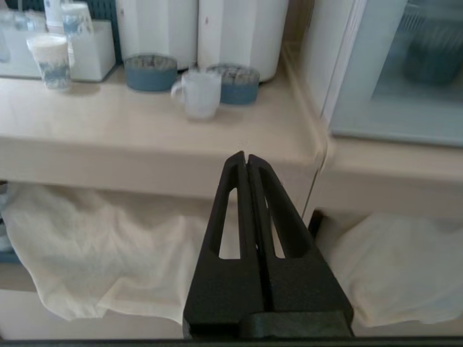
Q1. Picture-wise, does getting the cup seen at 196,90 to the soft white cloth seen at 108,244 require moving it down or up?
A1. down

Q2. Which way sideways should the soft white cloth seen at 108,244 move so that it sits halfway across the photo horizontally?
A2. right

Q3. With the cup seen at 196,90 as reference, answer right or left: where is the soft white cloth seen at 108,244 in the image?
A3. left

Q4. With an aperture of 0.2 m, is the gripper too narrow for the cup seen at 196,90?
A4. no

